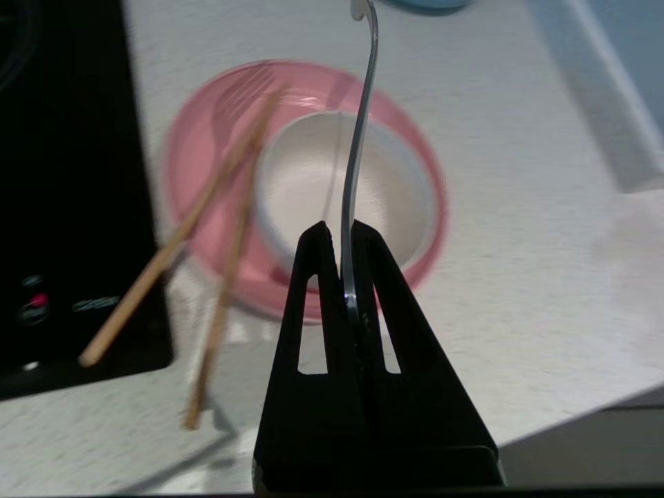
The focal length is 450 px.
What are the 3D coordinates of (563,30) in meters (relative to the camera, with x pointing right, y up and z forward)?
(0.237, 0.225, 0.473)

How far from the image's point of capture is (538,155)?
422 mm

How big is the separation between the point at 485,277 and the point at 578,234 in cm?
11.2

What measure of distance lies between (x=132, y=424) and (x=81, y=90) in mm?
226

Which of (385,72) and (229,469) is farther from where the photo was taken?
(385,72)

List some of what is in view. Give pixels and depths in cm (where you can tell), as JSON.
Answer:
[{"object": "pink plate", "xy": [191, 151], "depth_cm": 29.6}, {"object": "wooden chopsticks", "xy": [189, 221]}, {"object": "slim silver fork", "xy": [358, 138]}, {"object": "off-white bowl", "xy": [303, 176], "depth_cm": 31.3}]

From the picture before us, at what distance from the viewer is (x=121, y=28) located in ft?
1.09

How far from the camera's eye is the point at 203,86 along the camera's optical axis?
1.091 feet

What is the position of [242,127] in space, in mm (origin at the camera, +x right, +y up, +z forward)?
(-64, 86, 314)

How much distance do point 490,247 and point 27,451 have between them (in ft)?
1.11

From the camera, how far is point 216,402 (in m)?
0.26

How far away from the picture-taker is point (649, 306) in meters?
0.39

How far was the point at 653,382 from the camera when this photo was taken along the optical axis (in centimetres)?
36.5

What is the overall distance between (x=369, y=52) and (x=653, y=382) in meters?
0.36

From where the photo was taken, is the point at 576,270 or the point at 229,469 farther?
the point at 576,270

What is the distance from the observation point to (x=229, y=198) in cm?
29.7

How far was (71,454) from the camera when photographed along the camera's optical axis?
0.759ft
